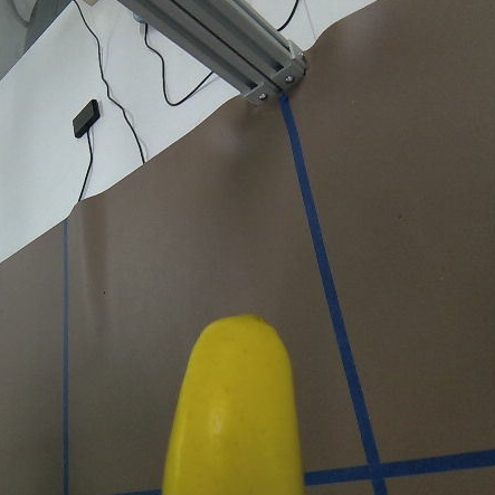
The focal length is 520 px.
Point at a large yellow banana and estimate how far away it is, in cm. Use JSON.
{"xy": [234, 463], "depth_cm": 13.6}
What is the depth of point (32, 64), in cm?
130.5
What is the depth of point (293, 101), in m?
0.525
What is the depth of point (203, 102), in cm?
79.5
